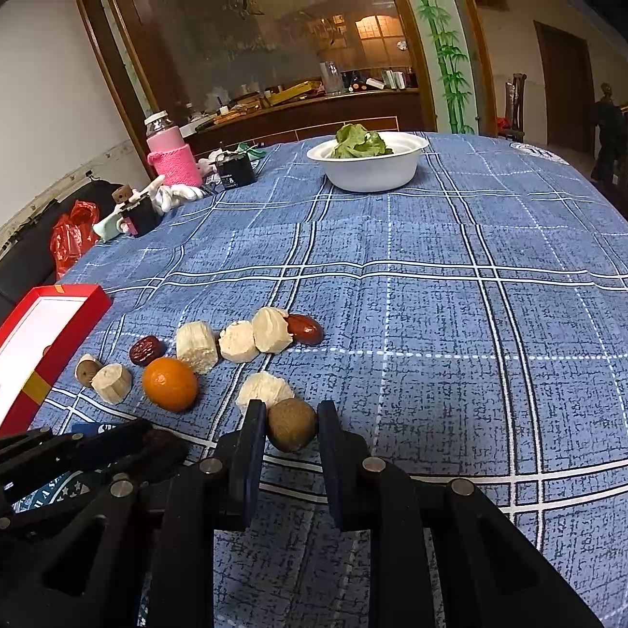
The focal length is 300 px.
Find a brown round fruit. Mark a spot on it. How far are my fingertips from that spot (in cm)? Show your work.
Where the fingertips would meet: pixel (291, 414), depth ≈ 12.9 cm
Brown round fruit: pixel (290, 419), depth ≈ 11.2 cm
Ahead = object depth − fingertip depth = 11.2 − 12.9 = -1.7 cm
Right of the fingertips ≈ -0.1 cm
Down from the fingertips ≈ -0.3 cm
Straight-line distance = √(ahead² + right² + down²) = √((-1.7)² + (-0.1)² + (-0.3)²) = 1.7 cm
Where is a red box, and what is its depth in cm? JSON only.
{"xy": [49, 330], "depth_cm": 30.7}
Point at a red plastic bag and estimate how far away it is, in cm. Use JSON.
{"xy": [73, 236], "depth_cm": 80.3}
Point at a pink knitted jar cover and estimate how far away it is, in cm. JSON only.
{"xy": [178, 164], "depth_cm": 47.3}
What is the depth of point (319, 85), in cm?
93.6
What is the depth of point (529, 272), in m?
0.17
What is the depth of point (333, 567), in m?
0.10
